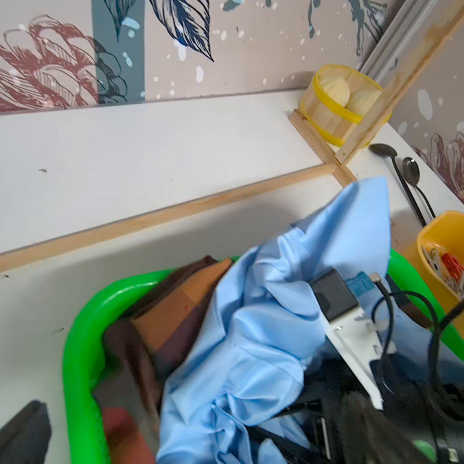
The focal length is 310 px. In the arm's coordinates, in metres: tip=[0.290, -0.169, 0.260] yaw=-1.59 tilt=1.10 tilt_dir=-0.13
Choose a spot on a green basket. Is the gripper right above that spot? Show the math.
Green basket: at (78, 372)
Going straight down, the gripper lands at: (139, 448)
Error right in the image ≈ -0.052 m
Error up in the image ≈ 0.047 m
Image right, in the arm's axes = (cos(yaw), sin(yaw)) = (cos(-1.59), sin(-1.59)) = (-0.019, -1.000)
Image up, in the arm's axes = (-sin(yaw), cos(yaw)) = (1.000, -0.019)
Move = error right × image right + error up × image up = -0.052 × (-0.019, -1.000) + 0.047 × (1.000, -0.019) = (0.048, 0.051) m
New position = tip + move = (0.290, -0.169) + (0.048, 0.051) = (0.338, -0.118) m
Length of the move = √(0.048² + 0.051²) = 0.070 m
Lined up (within 0.02 m)? 0.070 ≥ 0.02, so no
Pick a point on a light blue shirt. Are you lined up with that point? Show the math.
Light blue shirt: at (252, 339)
Going straight down, the gripper lands at: (139, 448)
Error right in the image ≈ 0.074 m
Error up in the image ≈ 0.062 m
Image right, in the arm's axes = (cos(yaw), sin(yaw)) = (cos(-1.59), sin(-1.59)) = (-0.019, -1.000)
Image up, in the arm's axes = (-sin(yaw), cos(yaw)) = (1.000, -0.019)
Move = error right × image right + error up × image up = 0.074 × (-0.019, -1.000) + 0.062 × (1.000, -0.019) = (0.061, -0.075) m
New position = tip + move = (0.290, -0.169) + (0.061, -0.075) = (0.351, -0.244) m
Length of the move = √(0.061² + (-0.075)²) = 0.097 m
Lined up (within 0.02 m)? 0.097 ≥ 0.02, so no
